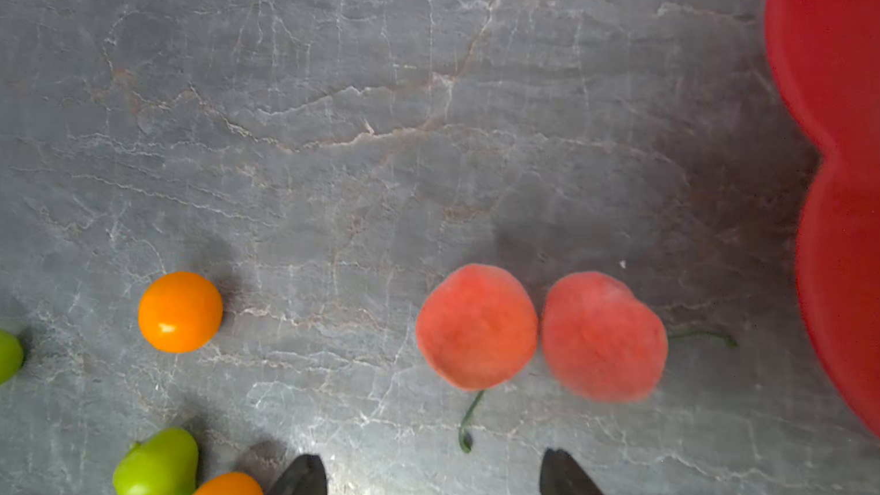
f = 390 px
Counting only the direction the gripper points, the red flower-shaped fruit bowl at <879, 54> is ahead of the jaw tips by 7.4 cm.
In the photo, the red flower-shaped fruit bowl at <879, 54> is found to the right of the gripper.
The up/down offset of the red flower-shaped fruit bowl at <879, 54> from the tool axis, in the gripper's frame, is 8.4 cm up.
